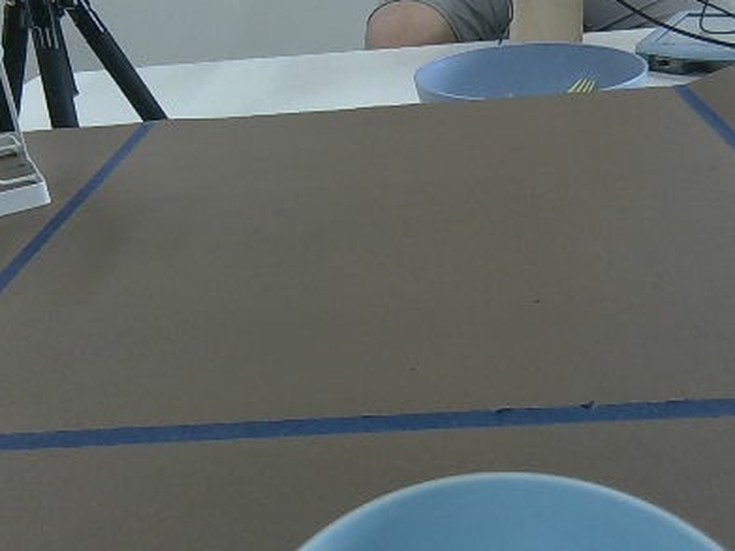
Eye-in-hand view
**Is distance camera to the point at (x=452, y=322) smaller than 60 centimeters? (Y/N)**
Y

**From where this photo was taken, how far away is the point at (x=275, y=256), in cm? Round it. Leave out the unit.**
44

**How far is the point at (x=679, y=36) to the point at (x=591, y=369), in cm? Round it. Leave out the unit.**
89

